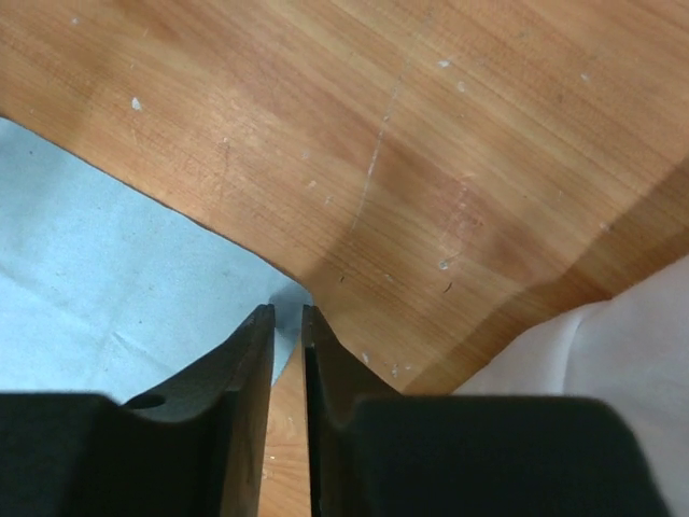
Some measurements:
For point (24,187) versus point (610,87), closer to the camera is point (610,87).
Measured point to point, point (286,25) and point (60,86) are 3 inches apart.
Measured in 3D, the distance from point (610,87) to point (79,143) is 6 inches.
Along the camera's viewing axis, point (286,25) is 5 inches out.
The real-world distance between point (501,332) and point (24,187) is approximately 6 inches.
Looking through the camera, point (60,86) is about 5 inches away.
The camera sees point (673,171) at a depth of 5 inches.
